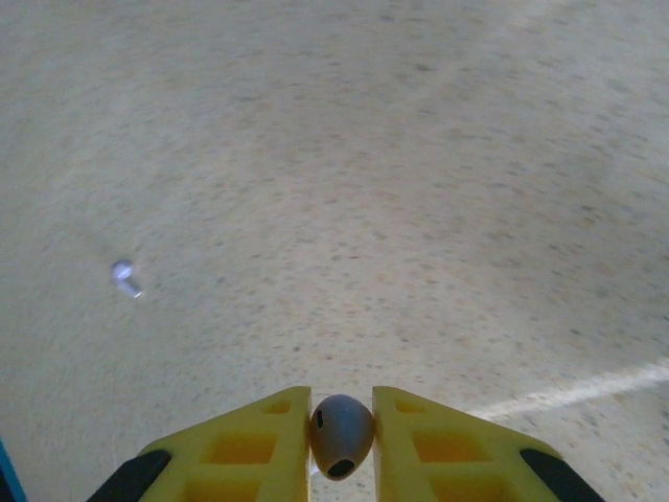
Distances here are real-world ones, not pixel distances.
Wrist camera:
Query: Can you measure the spot at pixel (x=236, y=117) to the spot at pixel (x=423, y=142)? No need to be exact.
Result: I'd say 12 centimetres.
Query: Quick one: depth of the spot at pixel (x=236, y=117)? No need to be exact.
Result: That's 26 centimetres.
Query: Does the spot at pixel (x=600, y=208) appear closer to the camera than the spot at pixel (x=401, y=182) in this picture?
Result: Yep.
Query: Is the spot at pixel (x=423, y=142) nearer to the point the photo was taken from than the spot at pixel (x=54, y=237)?
Result: Yep.
Query: how far apart the spot at pixel (x=268, y=287) and the spot at pixel (x=600, y=208)
No need to be exact.
Result: My estimate is 19 centimetres.
